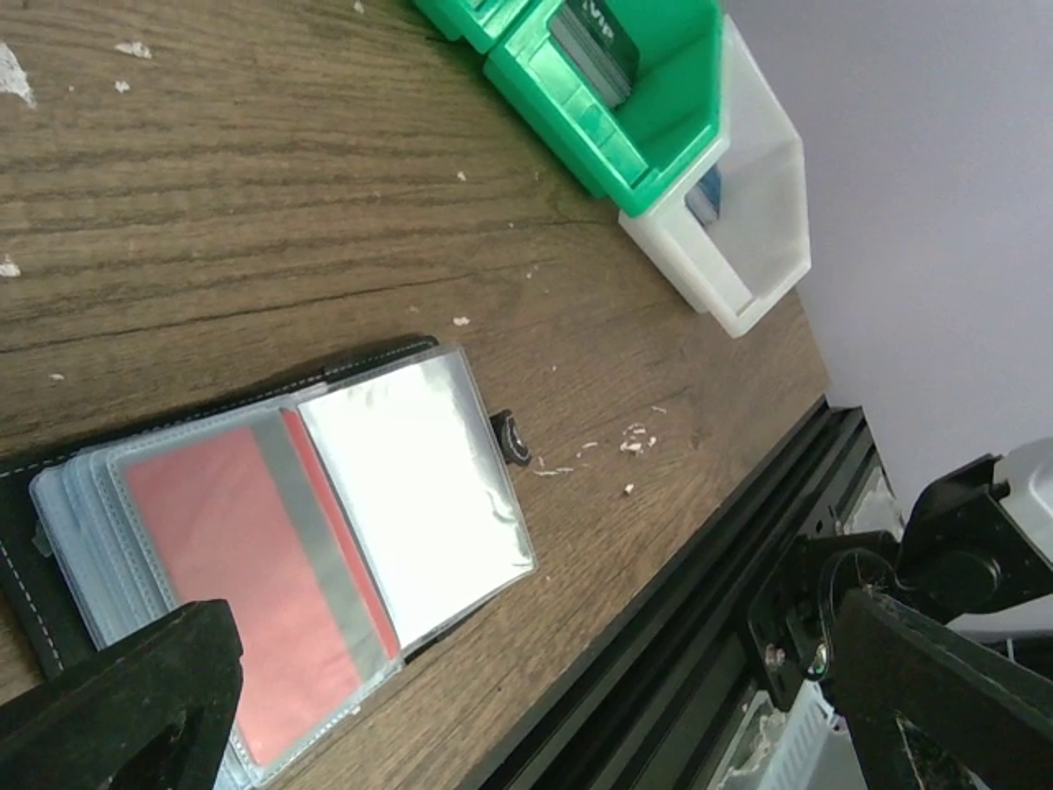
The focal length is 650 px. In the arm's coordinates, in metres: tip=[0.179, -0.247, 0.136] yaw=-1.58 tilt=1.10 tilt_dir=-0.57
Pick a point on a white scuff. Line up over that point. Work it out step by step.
White scuff: at (134, 48)
Going straight down, the gripper lands at: (201, 659)
Offset right in the picture ~ -0.060 m
Offset up in the picture ~ 0.183 m
Picture right, in the arm's axes = (cos(yaw), sin(yaw)) = (cos(-1.58), sin(-1.58)) = (-0.009, -1.000)
Picture up, in the arm's axes = (-sin(yaw), cos(yaw)) = (1.000, -0.009)
Move = offset right * picture right + offset up * picture up = -0.060 * (-0.009, -1.000) + 0.183 * (1.000, -0.009) = (0.184, 0.058) m
Goal = tip + move = (0.179, -0.247) + (0.184, 0.058) = (0.363, -0.189) m
Length of the move = sqrt(0.184**2 + 0.058**2) = 0.193 m
Lined up already (within 0.02 m)? 0.193 >= 0.02, so no
